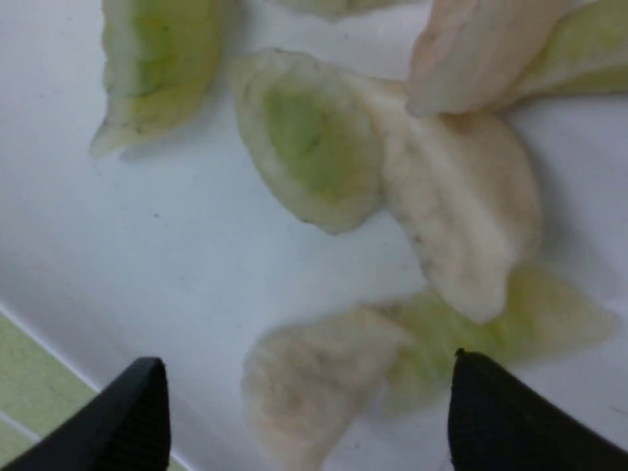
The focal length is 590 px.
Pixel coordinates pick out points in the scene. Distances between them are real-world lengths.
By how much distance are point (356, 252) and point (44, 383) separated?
0.350 ft

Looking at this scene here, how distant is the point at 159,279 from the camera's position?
160mm

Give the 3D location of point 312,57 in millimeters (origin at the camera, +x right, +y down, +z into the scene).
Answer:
(0, -39, 130)

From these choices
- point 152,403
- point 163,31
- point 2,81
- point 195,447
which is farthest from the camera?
point 195,447

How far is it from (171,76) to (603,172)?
0.100 meters

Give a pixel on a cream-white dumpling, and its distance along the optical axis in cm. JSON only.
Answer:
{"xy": [313, 386], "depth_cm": 15.8}

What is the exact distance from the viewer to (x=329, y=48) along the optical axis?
0.428 ft

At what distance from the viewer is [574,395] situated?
15.8cm

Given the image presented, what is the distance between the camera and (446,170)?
0.404 feet

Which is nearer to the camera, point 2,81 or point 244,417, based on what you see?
point 2,81

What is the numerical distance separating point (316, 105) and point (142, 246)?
2.50 inches

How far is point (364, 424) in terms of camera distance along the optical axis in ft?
0.547

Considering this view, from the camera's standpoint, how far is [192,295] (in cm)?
16.0

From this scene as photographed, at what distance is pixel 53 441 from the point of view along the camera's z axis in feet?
0.271

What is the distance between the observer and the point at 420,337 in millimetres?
140

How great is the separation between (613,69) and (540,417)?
76 mm

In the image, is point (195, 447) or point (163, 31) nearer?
point (163, 31)

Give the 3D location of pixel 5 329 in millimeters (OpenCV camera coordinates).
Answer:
(-93, 28, 175)
